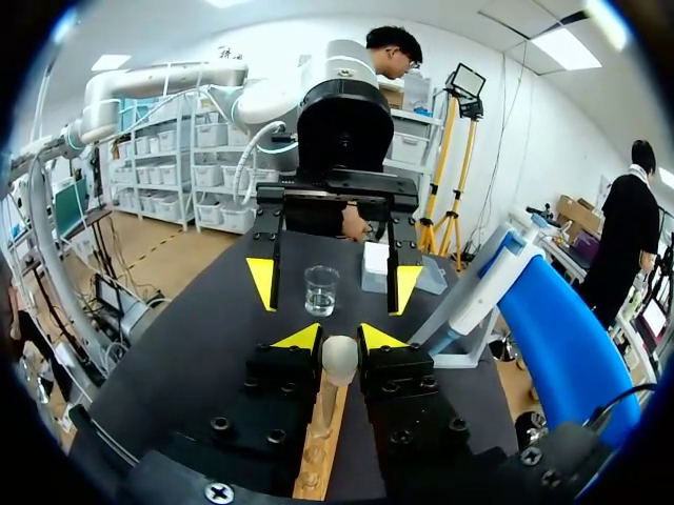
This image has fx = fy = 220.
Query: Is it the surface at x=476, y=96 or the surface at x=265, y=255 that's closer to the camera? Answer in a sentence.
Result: That would be the surface at x=265, y=255.
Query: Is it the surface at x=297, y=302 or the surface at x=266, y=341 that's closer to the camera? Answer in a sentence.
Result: That would be the surface at x=266, y=341.
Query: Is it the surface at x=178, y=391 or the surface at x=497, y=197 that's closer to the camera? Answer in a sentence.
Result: That would be the surface at x=178, y=391.
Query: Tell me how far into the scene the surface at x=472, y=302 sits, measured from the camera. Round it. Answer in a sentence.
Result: Its depth is about 19 cm.
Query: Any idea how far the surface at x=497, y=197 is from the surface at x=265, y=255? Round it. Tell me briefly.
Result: Straight line: 269 cm.
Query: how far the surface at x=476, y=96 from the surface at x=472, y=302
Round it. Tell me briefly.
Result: About 179 cm apart.
